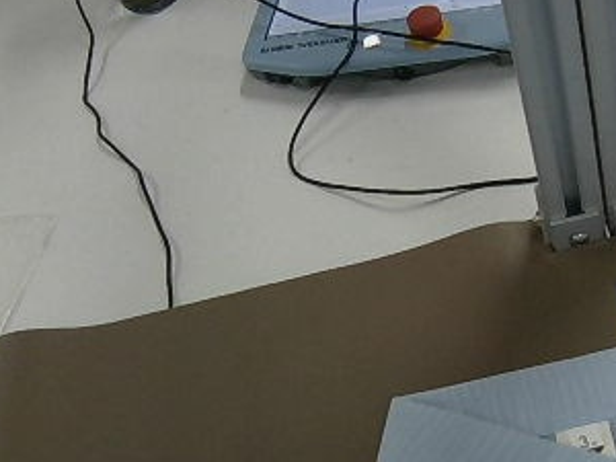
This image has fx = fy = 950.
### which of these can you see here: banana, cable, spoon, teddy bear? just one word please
cable

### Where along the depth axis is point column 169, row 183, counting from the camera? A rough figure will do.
Approximately 83 cm.

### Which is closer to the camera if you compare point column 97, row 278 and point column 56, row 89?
Point column 97, row 278 is in front.

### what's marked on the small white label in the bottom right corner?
it has a dark number 3 on it.

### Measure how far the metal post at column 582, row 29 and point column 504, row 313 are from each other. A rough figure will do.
About 15 cm.

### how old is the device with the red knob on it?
i can't tell its age from the photo.

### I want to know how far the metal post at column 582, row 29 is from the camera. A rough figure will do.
That's 41 cm.

